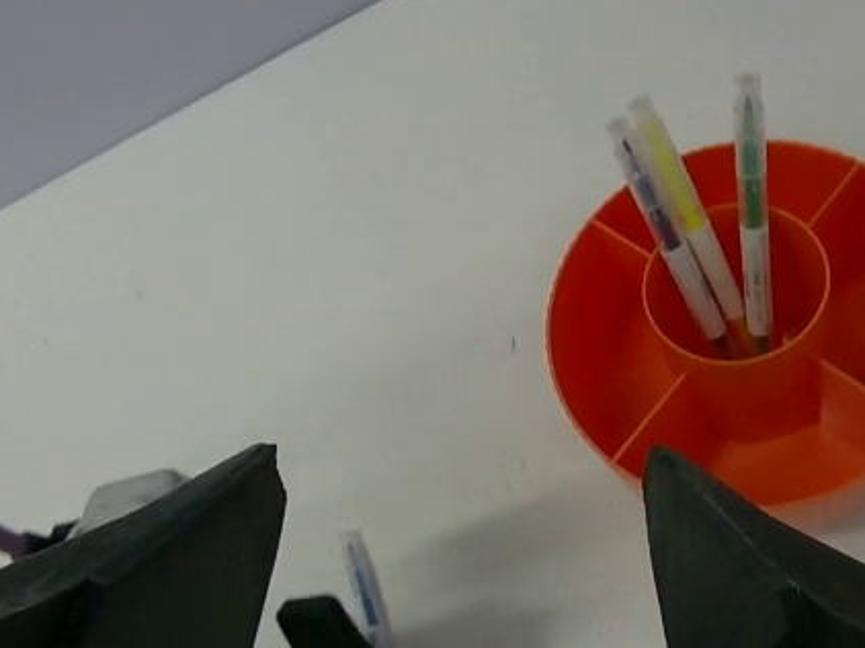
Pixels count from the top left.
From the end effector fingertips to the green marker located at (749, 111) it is 17.1 centimetres.
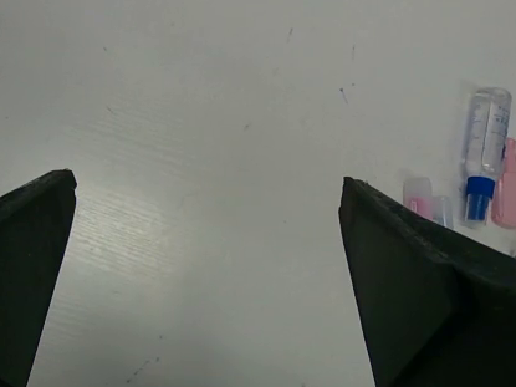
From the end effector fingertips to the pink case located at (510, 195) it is 39.5 centimetres.
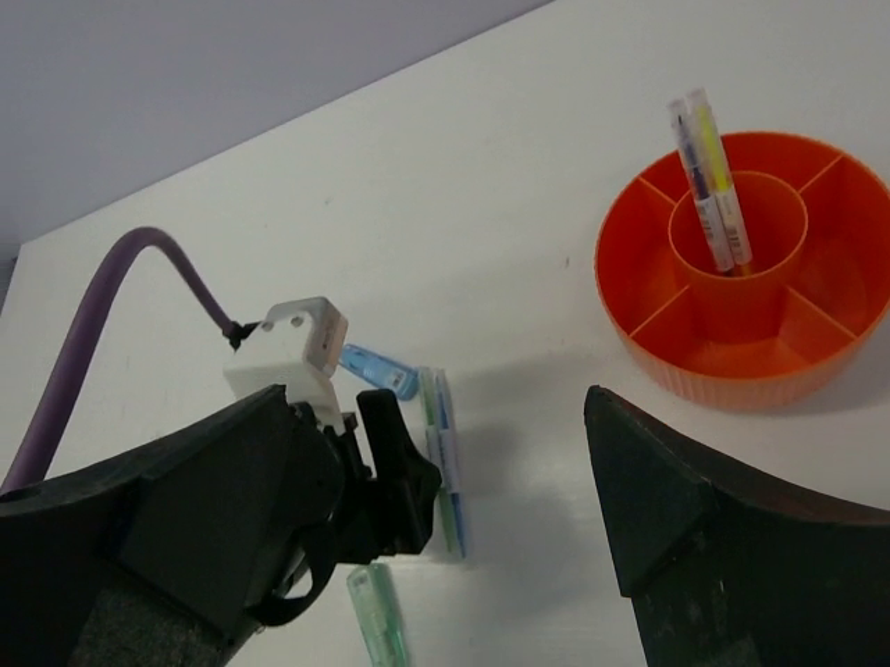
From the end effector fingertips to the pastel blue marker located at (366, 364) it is 32.4 centimetres.
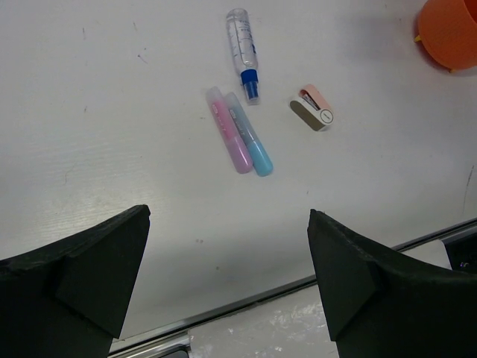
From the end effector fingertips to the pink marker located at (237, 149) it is 23.5 centimetres.
